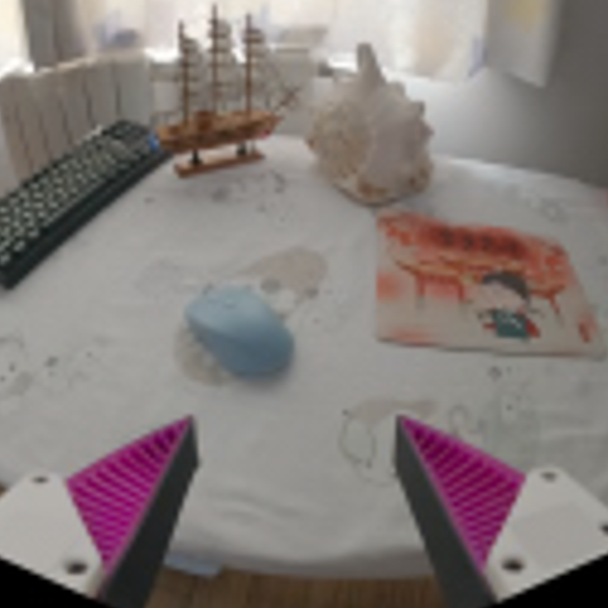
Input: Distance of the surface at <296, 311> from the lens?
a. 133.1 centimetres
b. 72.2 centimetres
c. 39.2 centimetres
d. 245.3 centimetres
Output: c
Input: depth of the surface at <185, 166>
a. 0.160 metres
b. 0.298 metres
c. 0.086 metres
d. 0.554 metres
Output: d
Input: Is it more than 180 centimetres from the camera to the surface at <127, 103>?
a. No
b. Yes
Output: a
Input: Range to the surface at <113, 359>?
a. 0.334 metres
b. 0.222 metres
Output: a
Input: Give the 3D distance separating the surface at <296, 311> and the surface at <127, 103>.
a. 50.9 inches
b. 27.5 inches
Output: b
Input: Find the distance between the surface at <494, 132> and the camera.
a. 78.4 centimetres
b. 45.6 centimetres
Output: a
